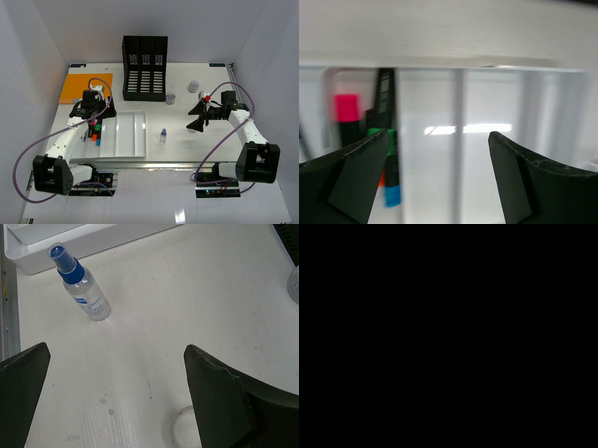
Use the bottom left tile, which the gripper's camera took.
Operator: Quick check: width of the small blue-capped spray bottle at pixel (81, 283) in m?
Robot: 0.030 meters
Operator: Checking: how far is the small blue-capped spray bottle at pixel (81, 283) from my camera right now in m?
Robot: 0.253 meters
